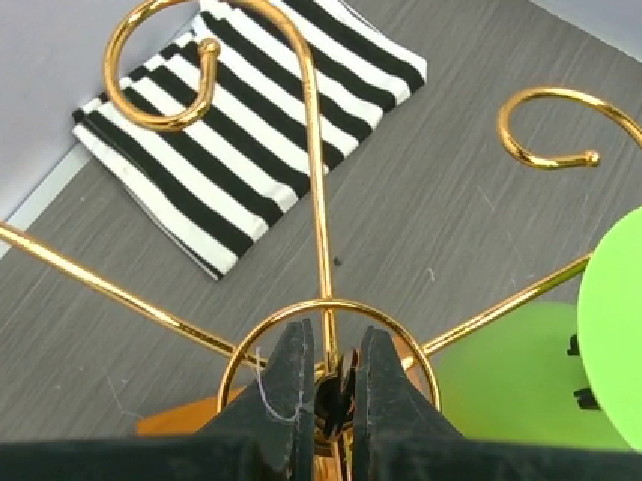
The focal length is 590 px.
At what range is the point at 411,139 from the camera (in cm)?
55.3

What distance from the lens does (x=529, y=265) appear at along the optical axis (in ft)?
1.679

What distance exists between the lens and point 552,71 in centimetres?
59.3

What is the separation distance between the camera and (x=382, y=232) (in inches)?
20.30

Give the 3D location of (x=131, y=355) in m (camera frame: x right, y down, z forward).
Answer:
(-0.149, 0.091, 0.464)

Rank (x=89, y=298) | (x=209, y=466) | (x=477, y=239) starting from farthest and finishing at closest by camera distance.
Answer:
(x=477, y=239)
(x=89, y=298)
(x=209, y=466)

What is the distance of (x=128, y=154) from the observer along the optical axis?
20.18 inches

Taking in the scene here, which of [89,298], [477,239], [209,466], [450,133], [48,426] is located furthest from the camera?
[450,133]

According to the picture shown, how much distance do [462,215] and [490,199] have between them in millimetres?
33

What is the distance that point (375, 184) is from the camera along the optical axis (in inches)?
20.97

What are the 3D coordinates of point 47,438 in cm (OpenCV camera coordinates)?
(-20.4, 14.8, 43.7)

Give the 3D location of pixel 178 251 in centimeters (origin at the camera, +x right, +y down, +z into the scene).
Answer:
(-11.9, 1.0, 49.8)

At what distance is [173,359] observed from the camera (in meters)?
0.464

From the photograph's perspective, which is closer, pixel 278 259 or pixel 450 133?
pixel 278 259

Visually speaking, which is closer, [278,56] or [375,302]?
[375,302]

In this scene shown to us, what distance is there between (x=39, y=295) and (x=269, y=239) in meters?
0.190

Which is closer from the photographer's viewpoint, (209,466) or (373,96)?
(209,466)

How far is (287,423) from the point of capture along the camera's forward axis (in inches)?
3.37

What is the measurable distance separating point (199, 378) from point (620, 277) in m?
0.375

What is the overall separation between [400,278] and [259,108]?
20.1 centimetres

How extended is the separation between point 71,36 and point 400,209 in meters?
0.303

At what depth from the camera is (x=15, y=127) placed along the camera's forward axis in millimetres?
475

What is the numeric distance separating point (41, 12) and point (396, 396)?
44.8 cm
